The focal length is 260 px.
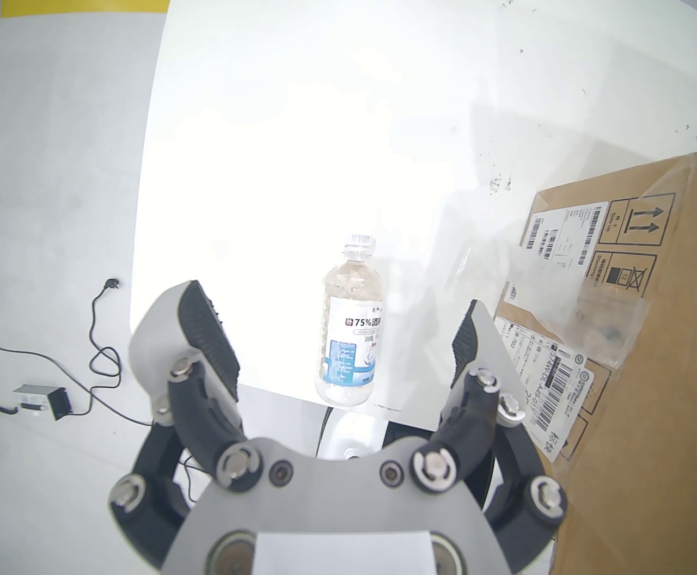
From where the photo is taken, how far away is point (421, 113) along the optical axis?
0.900ft

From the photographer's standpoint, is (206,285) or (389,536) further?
(206,285)

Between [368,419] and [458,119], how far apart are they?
658 millimetres

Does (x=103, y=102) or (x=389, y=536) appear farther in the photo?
(x=103, y=102)

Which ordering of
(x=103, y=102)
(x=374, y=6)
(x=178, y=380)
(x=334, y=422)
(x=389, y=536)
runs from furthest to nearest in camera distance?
(x=103, y=102), (x=334, y=422), (x=374, y=6), (x=178, y=380), (x=389, y=536)

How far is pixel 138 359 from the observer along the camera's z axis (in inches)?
3.42

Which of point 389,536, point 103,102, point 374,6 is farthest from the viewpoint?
point 103,102

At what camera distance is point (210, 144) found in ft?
0.96

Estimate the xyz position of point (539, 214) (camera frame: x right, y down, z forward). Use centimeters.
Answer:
(21.2, -8.2, 26.6)

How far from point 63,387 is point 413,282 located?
5.237ft

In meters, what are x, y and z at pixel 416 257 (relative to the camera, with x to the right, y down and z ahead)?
(0.091, -0.040, 0.304)

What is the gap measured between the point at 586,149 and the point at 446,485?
1.271 feet

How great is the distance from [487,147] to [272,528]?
0.35m

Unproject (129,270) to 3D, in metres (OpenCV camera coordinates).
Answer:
(-0.807, -0.081, 0.968)

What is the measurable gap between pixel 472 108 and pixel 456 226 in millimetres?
126

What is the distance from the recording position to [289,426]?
103.9 cm

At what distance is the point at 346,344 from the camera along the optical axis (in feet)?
0.85

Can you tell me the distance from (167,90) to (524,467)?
43.6cm

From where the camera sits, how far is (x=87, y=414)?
42.99 inches

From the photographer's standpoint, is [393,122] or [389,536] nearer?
[389,536]

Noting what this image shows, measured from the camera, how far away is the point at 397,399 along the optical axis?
339 millimetres

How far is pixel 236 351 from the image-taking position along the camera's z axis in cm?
33.9

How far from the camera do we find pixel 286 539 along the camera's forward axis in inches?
1.86
